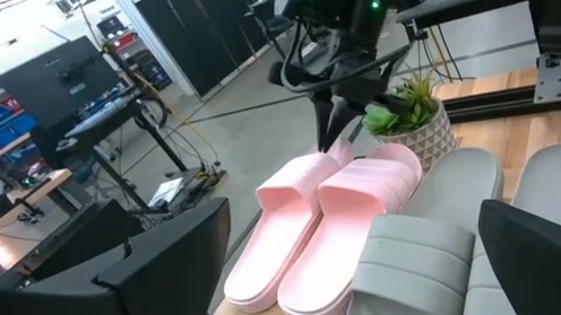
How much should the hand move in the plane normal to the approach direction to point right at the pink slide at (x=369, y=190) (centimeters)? 4.4 centimeters right, then 14.3 centimeters down
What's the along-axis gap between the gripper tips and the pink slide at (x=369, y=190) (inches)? approximately 12.1 inches
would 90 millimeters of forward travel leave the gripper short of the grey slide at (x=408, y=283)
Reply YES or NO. YES
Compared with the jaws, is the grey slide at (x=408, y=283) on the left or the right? right
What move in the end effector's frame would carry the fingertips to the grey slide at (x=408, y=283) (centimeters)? 5.8 centimeters right, then 14.7 centimeters down, then 14.4 centimeters forward
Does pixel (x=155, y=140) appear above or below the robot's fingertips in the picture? above
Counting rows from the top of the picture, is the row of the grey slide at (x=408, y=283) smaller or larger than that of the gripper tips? larger
